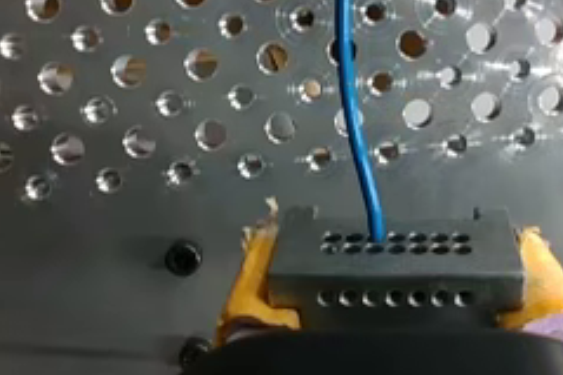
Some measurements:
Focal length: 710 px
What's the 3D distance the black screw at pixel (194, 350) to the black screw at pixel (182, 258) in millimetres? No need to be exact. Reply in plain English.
I'd say 27 mm.

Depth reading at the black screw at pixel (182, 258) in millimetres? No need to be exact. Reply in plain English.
It's roughly 205 mm from the lens.

